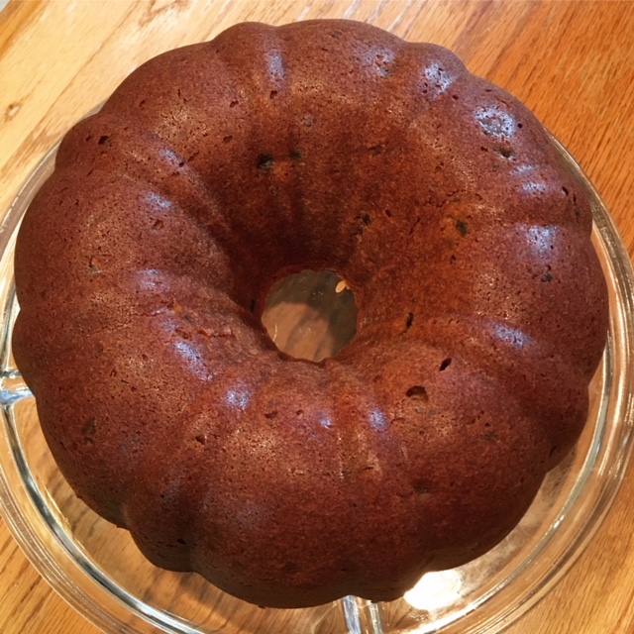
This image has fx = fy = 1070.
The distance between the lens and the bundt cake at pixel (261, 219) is 48.2 centimetres.
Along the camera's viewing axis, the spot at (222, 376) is 43.8 centimetres out.
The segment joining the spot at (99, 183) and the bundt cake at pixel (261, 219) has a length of 7.3 centimetres.
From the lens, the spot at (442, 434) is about 42.8 centimetres away.
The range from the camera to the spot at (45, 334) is 45.0 centimetres.
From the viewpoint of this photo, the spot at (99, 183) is 45.5 centimetres away.
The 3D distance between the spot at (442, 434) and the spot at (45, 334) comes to 17.0 centimetres.
